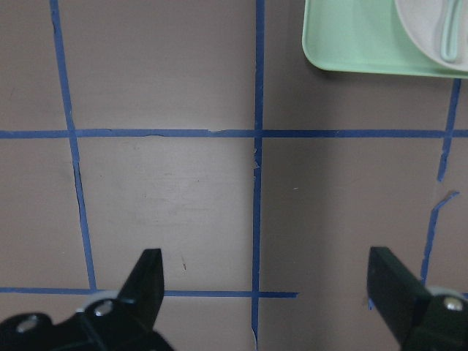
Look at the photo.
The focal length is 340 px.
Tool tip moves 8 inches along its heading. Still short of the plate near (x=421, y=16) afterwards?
yes
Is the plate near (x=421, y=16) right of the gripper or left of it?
right
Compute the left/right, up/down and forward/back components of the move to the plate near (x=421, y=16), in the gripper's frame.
right: 7.5 inches, then up: 6.6 inches, then forward: 10.8 inches
